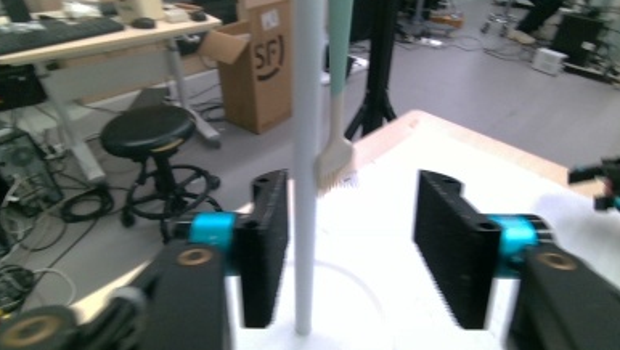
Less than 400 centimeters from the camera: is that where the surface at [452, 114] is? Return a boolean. true
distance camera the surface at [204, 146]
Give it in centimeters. From the viewpoint of this photo, the surface at [204, 146] is 191.2 centimeters away.
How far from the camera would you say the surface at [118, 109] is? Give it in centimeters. Looking through the camera, the surface at [118, 109] is about 231.8 centimeters away.
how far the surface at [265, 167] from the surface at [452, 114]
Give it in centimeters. The real-world distance between the surface at [265, 167] and the surface at [452, 114] is approximately 119.6 centimeters.
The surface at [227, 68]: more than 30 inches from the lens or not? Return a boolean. true
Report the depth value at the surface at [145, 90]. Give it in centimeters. Relative to the camera, the surface at [145, 90] sits at a depth of 245.8 centimeters.
